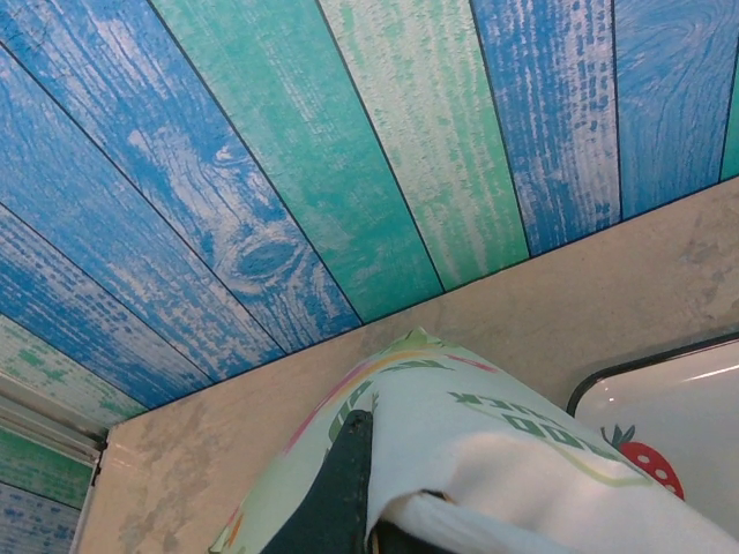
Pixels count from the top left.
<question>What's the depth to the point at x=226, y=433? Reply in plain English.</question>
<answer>About 45.0 cm from the camera.</answer>
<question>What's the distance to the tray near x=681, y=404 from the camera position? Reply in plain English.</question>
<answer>Roughly 30.6 cm.</answer>
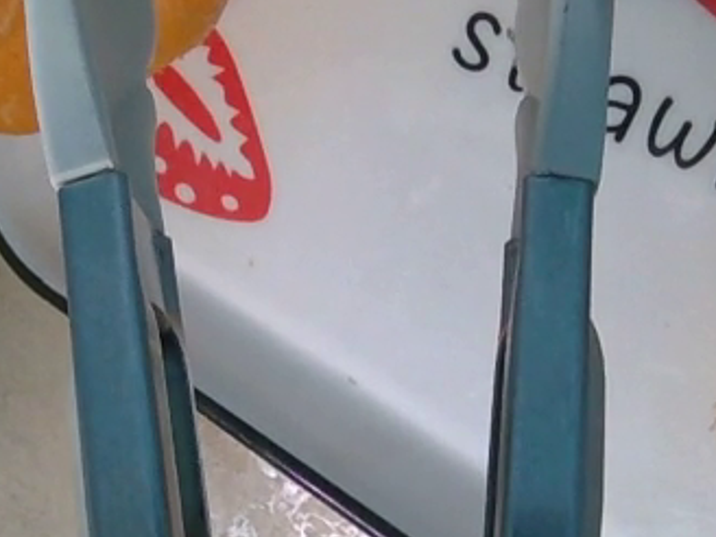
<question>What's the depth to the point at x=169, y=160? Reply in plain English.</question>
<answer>About 21.7 cm from the camera.</answer>
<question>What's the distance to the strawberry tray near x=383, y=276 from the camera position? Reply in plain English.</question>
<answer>Roughly 19.3 cm.</answer>
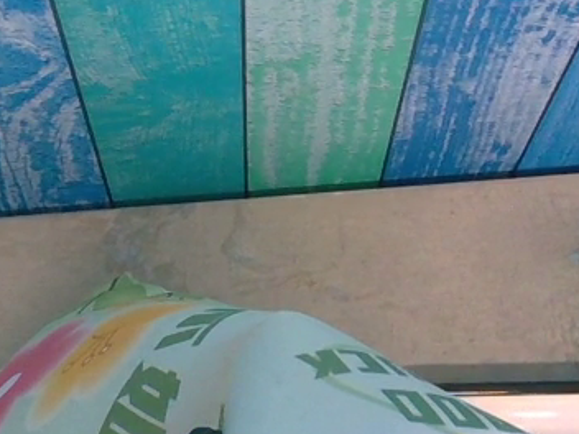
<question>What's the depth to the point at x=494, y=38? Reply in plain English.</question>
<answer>About 37.0 cm from the camera.</answer>
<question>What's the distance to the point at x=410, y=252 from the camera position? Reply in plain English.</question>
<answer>Roughly 41.3 cm.</answer>
